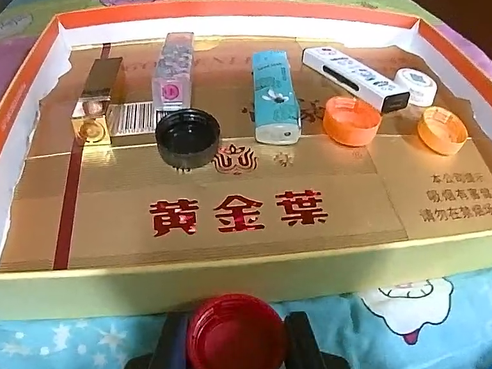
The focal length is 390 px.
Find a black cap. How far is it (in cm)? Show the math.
Position in the image: (187, 136)
Edge pixels: (156, 145), (220, 133)
Apparent size = √((220 - 156)² + (145 - 133)²) = 65 px
Physical size ≈ 3.0 cm
Distance from the camera = focal length · physical size / apparent size = 390 · 3.0 / 65 = 18.0 cm
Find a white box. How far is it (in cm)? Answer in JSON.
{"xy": [355, 79], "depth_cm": 22.0}
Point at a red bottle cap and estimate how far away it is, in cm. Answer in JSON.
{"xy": [237, 344], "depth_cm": 11.9}
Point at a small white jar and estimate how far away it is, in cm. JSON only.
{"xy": [416, 86], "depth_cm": 22.3}
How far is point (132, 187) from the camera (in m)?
0.17
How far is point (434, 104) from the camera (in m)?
0.23
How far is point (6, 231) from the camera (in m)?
0.15
